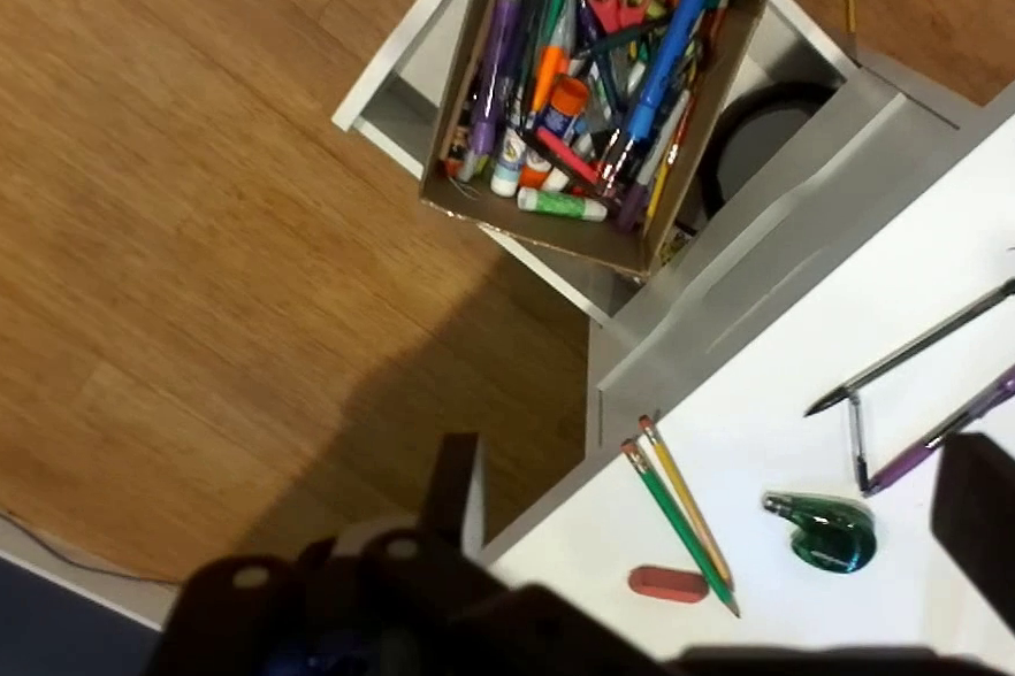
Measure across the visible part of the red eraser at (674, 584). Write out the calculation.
True span ~ 6.0 cm
Endpoints: (628, 577), (709, 590)
Apparent span = sqrt((709 - 628)**2 + (590 - 577)**2) = 82 px
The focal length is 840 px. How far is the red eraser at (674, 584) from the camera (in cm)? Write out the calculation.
Depth = focal length * true span / apparent span = 840 * 6.0 / 82 = 61.5 cm
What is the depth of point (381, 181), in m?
1.245
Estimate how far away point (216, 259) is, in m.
1.321
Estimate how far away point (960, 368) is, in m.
0.522
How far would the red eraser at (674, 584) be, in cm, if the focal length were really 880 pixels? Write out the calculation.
Depth = focal length * true span / apparent span = 880 * 6.0 / 82 = 64.4 cm
